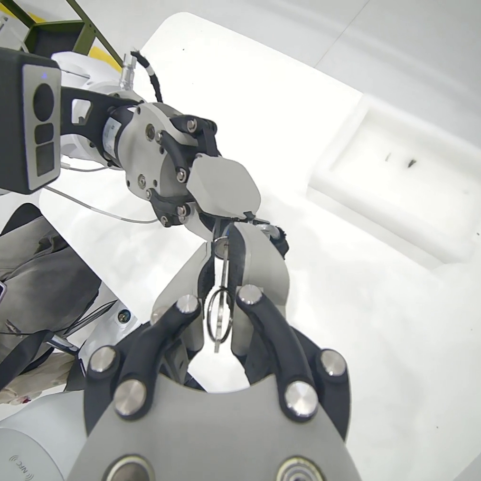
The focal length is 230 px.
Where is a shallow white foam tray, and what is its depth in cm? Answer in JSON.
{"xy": [432, 202], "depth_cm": 34.2}
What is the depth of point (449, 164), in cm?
32.8
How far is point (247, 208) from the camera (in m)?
0.154
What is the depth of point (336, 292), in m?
0.381
